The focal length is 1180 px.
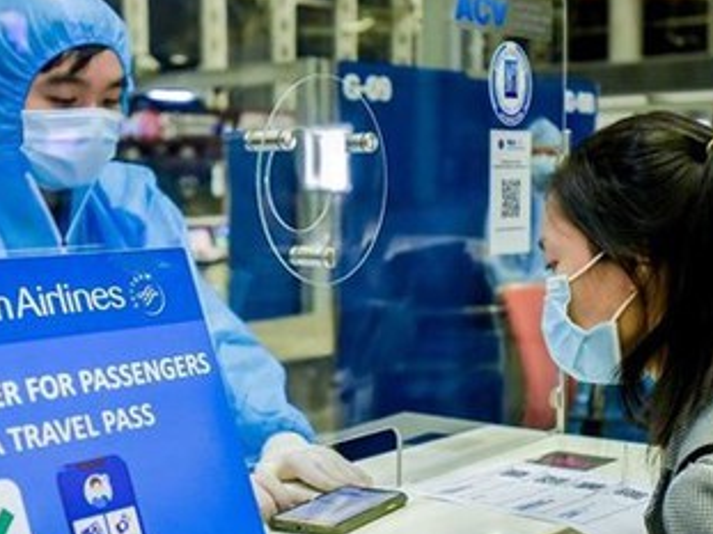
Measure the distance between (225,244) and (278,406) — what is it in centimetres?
50

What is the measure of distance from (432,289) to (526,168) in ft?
1.88

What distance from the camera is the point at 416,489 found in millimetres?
1683

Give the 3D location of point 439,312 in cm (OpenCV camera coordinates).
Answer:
(20, 11, 282)

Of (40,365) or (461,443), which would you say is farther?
(461,443)

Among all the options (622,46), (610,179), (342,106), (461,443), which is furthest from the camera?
(622,46)

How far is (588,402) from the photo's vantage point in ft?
10.9

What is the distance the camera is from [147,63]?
276cm

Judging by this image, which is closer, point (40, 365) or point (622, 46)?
point (40, 365)

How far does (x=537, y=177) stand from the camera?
2261mm

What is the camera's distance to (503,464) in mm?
1879

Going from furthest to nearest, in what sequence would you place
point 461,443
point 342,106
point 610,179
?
point 342,106, point 461,443, point 610,179

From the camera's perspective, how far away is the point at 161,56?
331 cm

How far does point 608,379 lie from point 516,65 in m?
0.96

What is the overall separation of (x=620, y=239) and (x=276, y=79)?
1.52m

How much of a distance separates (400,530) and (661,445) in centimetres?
36

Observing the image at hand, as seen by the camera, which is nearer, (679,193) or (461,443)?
(679,193)

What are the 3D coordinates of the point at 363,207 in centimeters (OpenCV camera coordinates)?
(1, -12, 232)

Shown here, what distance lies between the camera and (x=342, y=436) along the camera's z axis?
1917mm

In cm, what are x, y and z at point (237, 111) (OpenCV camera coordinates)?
(-28, -37, 275)

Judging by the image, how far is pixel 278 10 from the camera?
120 inches

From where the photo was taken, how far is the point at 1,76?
5.56ft

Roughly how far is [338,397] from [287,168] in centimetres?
75
